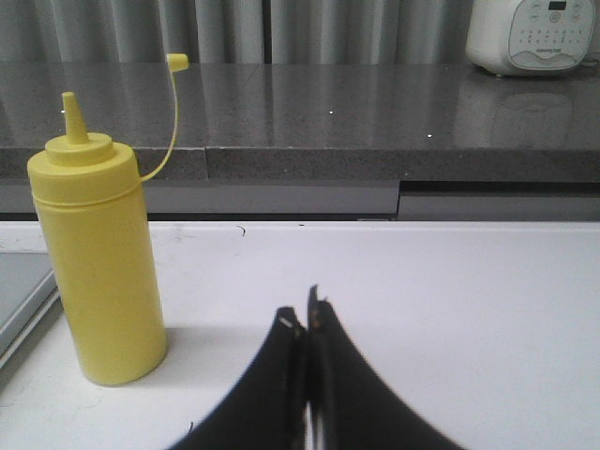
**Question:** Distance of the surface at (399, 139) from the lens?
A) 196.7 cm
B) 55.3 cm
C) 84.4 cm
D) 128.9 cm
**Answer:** B) 55.3 cm

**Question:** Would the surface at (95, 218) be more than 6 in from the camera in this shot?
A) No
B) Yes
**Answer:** B) Yes

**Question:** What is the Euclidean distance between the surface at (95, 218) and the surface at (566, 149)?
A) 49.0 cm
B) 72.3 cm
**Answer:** A) 49.0 cm

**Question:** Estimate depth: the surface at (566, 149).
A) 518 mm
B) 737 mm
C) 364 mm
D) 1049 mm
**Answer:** A) 518 mm

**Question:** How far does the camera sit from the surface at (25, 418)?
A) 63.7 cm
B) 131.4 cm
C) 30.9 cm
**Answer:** C) 30.9 cm

